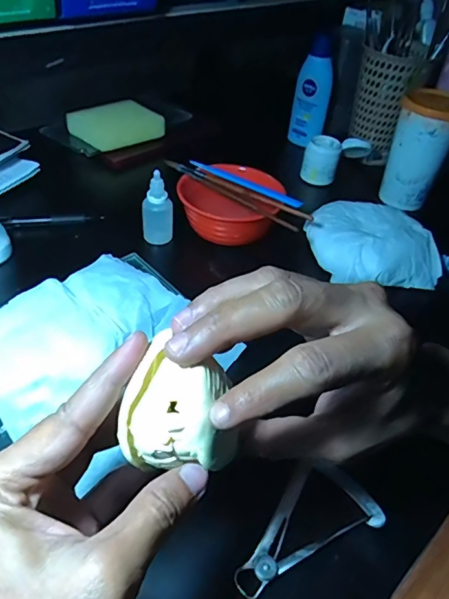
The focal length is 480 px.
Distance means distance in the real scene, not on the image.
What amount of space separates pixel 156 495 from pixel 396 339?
12.1 centimetres

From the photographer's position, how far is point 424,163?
0.542 m

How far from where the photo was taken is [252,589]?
26.3 centimetres

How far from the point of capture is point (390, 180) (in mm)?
580

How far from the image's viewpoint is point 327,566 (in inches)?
10.88

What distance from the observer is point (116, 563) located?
172 millimetres

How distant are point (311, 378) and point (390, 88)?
0.538 meters

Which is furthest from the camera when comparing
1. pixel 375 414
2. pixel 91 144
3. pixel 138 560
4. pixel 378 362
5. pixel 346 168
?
pixel 346 168

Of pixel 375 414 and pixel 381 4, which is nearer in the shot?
pixel 375 414

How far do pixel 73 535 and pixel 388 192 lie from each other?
0.527 m

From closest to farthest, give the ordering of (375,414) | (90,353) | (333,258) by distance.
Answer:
(375,414)
(90,353)
(333,258)

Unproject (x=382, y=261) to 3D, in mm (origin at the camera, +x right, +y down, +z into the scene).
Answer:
(149, -36, 450)

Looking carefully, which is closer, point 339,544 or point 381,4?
point 339,544

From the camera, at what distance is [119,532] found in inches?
7.16

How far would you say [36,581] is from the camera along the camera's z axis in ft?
0.544

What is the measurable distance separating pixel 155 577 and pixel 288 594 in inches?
2.93

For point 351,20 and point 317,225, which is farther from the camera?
point 351,20

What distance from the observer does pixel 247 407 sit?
0.632 ft

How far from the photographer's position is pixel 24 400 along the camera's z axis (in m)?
0.326

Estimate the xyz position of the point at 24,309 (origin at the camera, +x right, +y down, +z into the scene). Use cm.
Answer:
(-15.9, 0.8, 38.1)

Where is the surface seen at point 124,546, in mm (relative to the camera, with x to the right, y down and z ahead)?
(-37, 93, 178)

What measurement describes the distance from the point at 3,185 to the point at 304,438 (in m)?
0.457

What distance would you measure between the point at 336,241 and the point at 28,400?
310 millimetres
